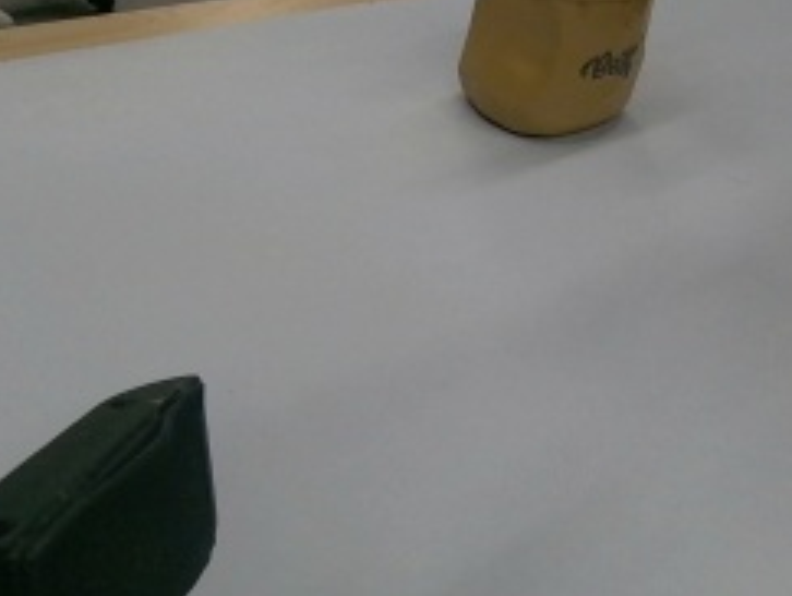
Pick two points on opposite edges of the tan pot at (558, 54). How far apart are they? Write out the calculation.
Real span ≈ 8.0 cm
Edge pixels: (463, 54), (643, 54)
Apparent span = 643 - 463 = 180 px
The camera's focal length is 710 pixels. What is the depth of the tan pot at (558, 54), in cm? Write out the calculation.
Depth = focal length · real span / apparent span = 710 · 8.0 / 180 = 31.6 cm
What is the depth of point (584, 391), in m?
0.212
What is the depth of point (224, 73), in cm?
33.8
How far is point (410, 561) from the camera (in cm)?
16.7
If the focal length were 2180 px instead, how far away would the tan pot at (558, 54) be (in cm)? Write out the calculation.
Depth = focal length · real span / apparent span = 2180 · 8.0 / 180 = 96.9 cm
